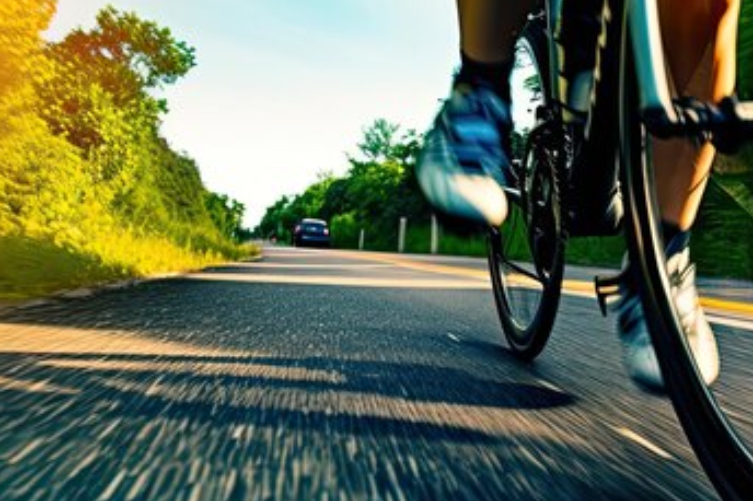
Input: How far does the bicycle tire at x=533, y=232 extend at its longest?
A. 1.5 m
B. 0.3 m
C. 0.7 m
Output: C
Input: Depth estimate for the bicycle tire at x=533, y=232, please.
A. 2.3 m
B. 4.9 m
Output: A
